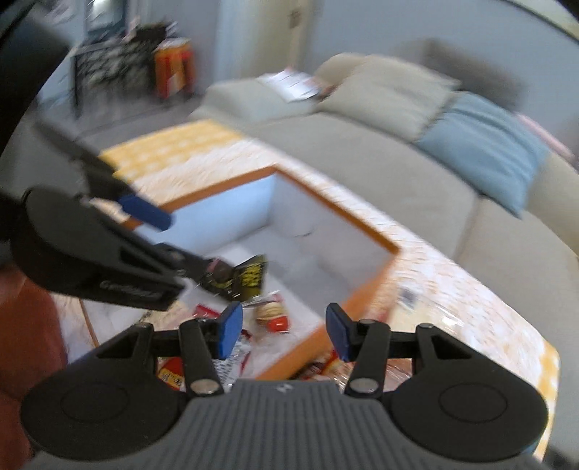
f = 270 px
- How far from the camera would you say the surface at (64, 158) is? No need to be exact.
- 4 in
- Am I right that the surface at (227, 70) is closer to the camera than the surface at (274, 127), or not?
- no
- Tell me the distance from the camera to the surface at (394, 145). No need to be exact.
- 32 in
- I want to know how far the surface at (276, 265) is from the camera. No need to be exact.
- 15 in
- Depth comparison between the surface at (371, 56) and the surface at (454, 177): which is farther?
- the surface at (371, 56)
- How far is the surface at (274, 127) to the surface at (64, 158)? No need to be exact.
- 31 in
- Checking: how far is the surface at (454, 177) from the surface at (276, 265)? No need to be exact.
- 27 in
